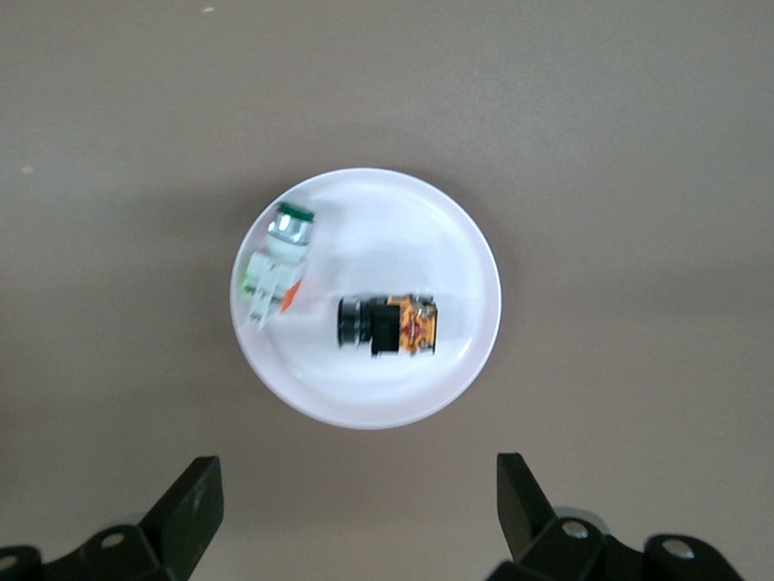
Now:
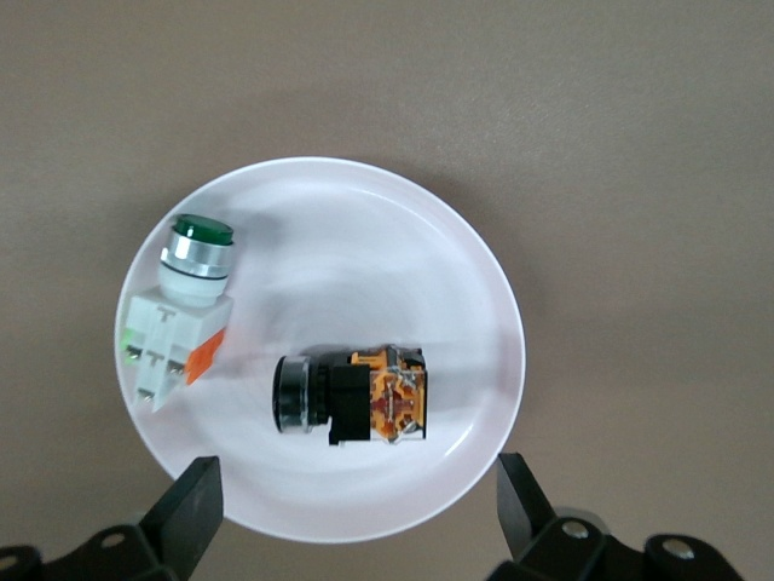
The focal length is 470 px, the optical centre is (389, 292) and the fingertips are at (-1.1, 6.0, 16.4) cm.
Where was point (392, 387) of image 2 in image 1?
[414, 319]
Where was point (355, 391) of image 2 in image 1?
[390, 321]
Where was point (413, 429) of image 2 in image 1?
[426, 347]
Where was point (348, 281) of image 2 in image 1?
[387, 250]
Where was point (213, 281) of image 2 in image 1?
[301, 246]
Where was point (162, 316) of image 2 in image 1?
[271, 267]
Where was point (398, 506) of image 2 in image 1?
[412, 402]
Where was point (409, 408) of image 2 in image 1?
[424, 333]
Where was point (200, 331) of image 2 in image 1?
[294, 277]
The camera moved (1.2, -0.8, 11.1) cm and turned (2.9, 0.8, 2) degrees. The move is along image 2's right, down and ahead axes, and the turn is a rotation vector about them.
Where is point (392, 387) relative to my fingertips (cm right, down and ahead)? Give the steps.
In image 1: (414, 319)
Lens distortion: small
With the camera's turn undone = (414, 319) rotated by (-2.9, -0.8, -2) degrees = (409, 342)
Disparity in y = 342 − 387 = -45 px
Pixels from centre = 342 − 292 = 50 px
Depth = (focal length × move down − pixels from centre × move ahead) ÷ disparity = (470 × (-0.8) − 50 × 11.1) ÷ (-45) = (-376 − 555) ÷ (-45) = -931 ÷ (-45) = 20.7 cm
Right of the camera = (x − centre x) × depth ÷ focal length = (392 − 389) × 20.7 ÷ 470 = 0.1 cm
Down from the camera = (y − centre y) × depth ÷ focal length = (387 − 292) × 20.7 ÷ 470 = 4.2 cm
From the fingertips = (right, down, depth) − fingertips = (0.1, 4.2, 20.7) − (-1.1, 6.0, 16.4) = (1.2, -1.8, 4.3) cm
Would the fingertips close on that exact spot? no
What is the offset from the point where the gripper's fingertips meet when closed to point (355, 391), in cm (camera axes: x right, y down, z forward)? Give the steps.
In image 1: (390, 321)
Lens distortion: small
With the camera's turn undone = (390, 321) rotated by (-2.9, -0.8, -2) degrees = (385, 345)
Disparity in y = 345 − 391 = -46 px
Pixels from centre = 345 − 292 = 53 px
Depth = (focal length × move down − pixels from centre × move ahead) ÷ disparity = (470 × (-0.8) − 53 × 11.1) ÷ (-46) = (-376 − 588.3) ÷ (-46) = -964.3 ÷ (-46) = 21.0 cm
Right of the camera = (x − centre x) × depth ÷ focal length = (355 − 389) × 21.0 ÷ 470 = -1.5 cm
Down from the camera = (y − centre y) × depth ÷ focal length = (391 − 292) × 21.0 ÷ 470 = 4.4 cm
From the fingertips = (right, down, depth) − fingertips = (-1.5, 4.4, 21.0) − (-1.1, 6.0, 16.4) = (-0.4, -1.6, 4.6) cm
Would the fingertips close on that exact spot? no
